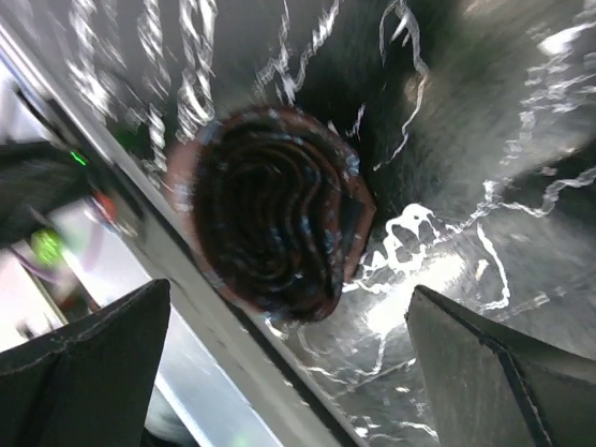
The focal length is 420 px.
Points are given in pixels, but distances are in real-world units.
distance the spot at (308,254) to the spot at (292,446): 32.7 centimetres.
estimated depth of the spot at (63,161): 20.0 centimetres.
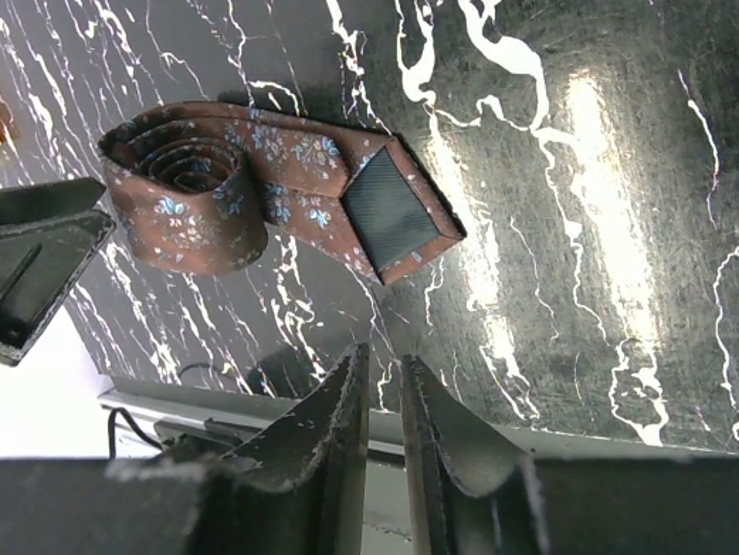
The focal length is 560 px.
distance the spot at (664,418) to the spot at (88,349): 73.0 centimetres.
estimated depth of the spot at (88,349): 75.5 centimetres.
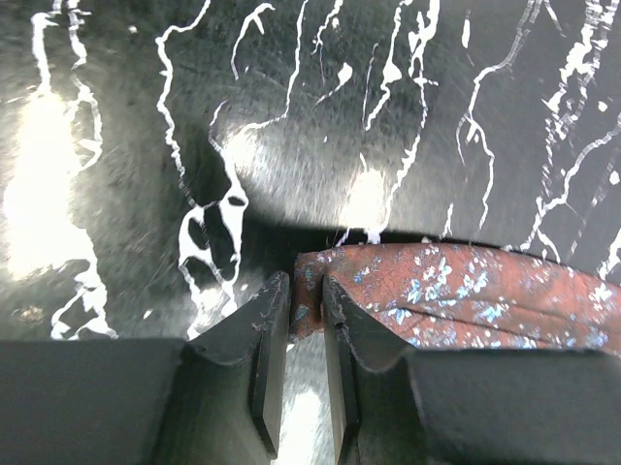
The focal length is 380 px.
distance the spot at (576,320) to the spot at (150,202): 27.4 centimetres.
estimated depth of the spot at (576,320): 25.4 centimetres.
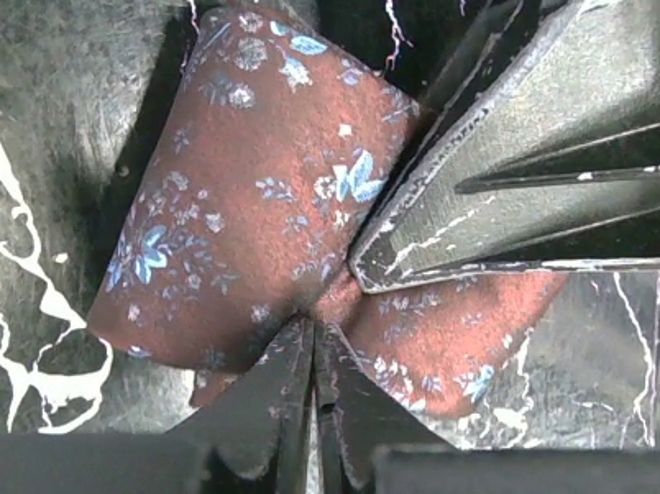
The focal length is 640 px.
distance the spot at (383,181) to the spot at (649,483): 11.4 centimetres.
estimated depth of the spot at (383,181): 14.3 centimetres.
